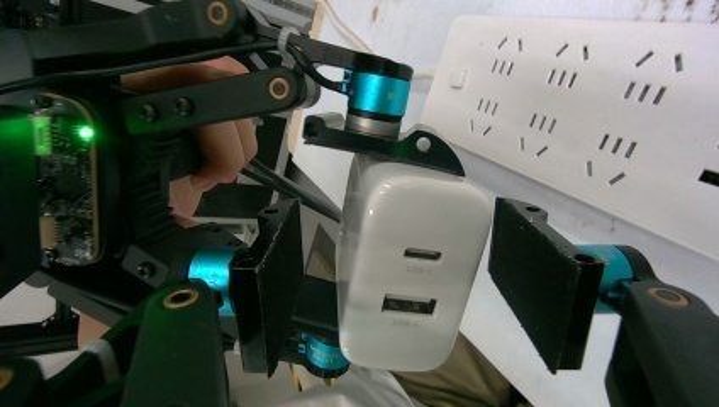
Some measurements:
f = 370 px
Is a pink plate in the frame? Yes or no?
No.
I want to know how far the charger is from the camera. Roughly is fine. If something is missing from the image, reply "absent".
Approximately 7cm.
